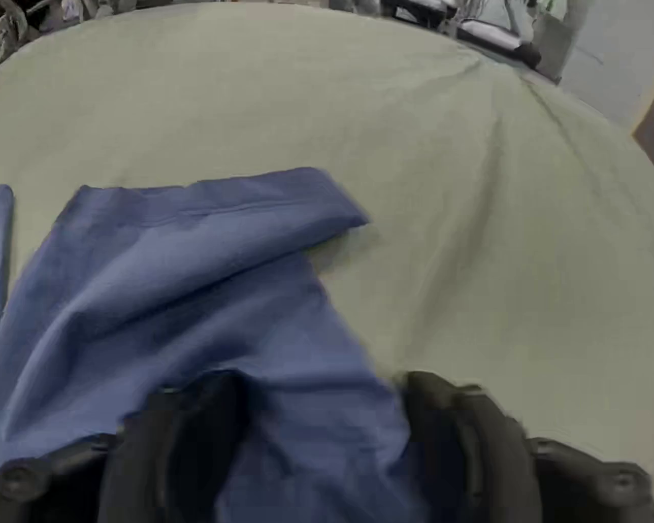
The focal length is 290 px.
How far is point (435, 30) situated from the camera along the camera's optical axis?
85.62 inches

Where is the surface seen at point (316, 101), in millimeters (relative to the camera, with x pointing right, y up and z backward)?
(-8, 123, -200)

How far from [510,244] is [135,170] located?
0.23m

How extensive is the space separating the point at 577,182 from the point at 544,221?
0.11 metres

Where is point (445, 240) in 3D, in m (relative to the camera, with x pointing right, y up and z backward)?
(0.062, 0.011, -0.142)

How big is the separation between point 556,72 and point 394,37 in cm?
251.1

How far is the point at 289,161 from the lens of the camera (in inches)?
6.32

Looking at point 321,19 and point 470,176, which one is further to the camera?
point 321,19

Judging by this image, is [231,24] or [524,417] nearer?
[524,417]

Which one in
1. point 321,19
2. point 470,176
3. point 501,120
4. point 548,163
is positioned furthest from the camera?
point 321,19

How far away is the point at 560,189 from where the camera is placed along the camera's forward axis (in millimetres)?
187

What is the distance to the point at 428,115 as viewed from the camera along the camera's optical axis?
0.694 feet

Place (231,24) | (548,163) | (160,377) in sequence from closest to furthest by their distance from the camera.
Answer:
1. (160,377)
2. (548,163)
3. (231,24)

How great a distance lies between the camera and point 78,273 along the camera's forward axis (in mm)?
103

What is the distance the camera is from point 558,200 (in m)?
0.18

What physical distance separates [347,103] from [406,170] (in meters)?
0.08

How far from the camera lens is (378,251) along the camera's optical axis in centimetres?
13.4

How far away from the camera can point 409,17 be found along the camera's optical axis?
2123 mm

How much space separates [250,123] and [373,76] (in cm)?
14.6

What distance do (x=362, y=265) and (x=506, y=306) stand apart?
76 millimetres

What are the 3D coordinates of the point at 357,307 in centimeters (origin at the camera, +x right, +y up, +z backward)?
(1.3, -1.9, -11.9)

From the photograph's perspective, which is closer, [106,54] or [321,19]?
[106,54]

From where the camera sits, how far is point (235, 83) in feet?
0.69
